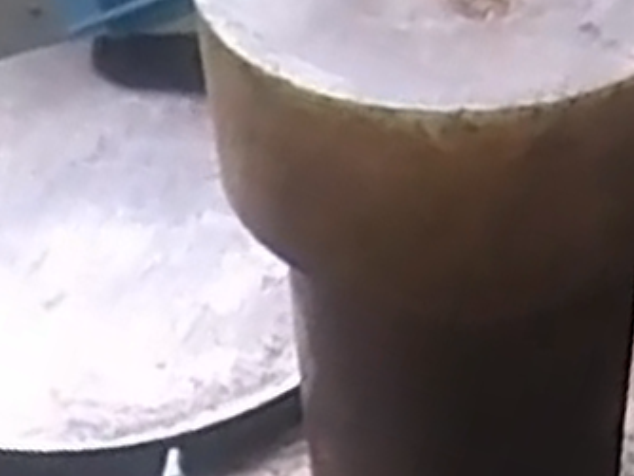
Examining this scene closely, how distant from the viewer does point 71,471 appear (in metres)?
0.560

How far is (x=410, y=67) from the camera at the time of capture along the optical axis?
1.260 ft

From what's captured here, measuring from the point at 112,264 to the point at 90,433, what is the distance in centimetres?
9.5

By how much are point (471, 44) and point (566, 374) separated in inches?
4.97

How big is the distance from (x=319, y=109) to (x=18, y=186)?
321 millimetres

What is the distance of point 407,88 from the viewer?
37.7cm

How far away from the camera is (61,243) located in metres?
0.647

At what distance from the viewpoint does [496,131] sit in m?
0.374

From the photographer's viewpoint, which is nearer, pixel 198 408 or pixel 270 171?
pixel 270 171

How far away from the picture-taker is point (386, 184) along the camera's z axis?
1.276 ft

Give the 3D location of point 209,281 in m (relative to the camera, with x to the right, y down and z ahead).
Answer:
(-0.043, 0.018, 0.619)

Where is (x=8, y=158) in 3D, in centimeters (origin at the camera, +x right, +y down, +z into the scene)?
(-13.9, -3.6, 69.4)

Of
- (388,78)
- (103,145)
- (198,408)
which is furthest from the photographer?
(103,145)

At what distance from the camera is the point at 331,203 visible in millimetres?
404

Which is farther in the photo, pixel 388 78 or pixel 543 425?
pixel 543 425

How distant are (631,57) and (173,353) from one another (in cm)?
26.3

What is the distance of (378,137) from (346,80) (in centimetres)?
1.6

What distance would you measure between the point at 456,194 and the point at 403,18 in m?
0.051

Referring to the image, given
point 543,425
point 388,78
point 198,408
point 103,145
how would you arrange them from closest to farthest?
1. point 388,78
2. point 543,425
3. point 198,408
4. point 103,145

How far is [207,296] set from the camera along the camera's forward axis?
61.2 centimetres

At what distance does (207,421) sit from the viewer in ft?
1.845

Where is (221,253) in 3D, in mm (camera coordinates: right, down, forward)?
(-40, 6, 630)
